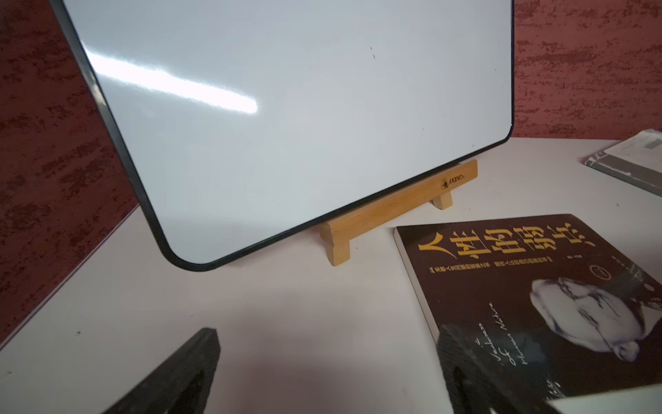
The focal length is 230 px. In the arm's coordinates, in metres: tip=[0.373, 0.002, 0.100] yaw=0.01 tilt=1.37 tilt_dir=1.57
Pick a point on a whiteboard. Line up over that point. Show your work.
Whiteboard: at (277, 111)
Going straight down, the gripper lands at: (326, 404)
Error right in the picture ≈ -0.038 m
Error up in the picture ≈ 0.128 m
Picture right, in the arm's axes = (cos(yaw), sin(yaw)) = (cos(0.01), sin(0.01)) = (1.000, 0.010)
Picture up, in the arm's axes = (-sin(yaw), cos(yaw)) = (-0.010, 1.000)
Move = error right * picture right + error up * picture up = -0.038 * (1.000, 0.010) + 0.128 * (-0.010, 1.000) = (-0.039, 0.128) m
Target = tip + move = (0.373, 0.002) + (-0.039, 0.128) = (0.334, 0.130) m
Length of the move = sqrt((-0.039)^2 + 0.128^2) = 0.134 m
Lined up before moving (within 0.02 m)? 0.134 >= 0.02, so no
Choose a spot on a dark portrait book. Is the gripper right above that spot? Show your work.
Dark portrait book: at (555, 305)
Going straight down, the gripper lands at: (326, 404)
Error right in the picture ≈ 0.183 m
Error up in the picture ≈ 0.055 m
Picture right, in the arm's axes = (cos(yaw), sin(yaw)) = (cos(0.01), sin(0.01)) = (1.000, 0.010)
Picture up, in the arm's axes = (-sin(yaw), cos(yaw)) = (-0.010, 1.000)
Move = error right * picture right + error up * picture up = 0.183 * (1.000, 0.010) + 0.055 * (-0.010, 1.000) = (0.182, 0.057) m
Target = tip + move = (0.373, 0.002) + (0.182, 0.057) = (0.555, 0.059) m
Length of the move = sqrt(0.182^2 + 0.057^2) = 0.191 m
Lined up (within 0.02 m)? 0.191 >= 0.02, so no
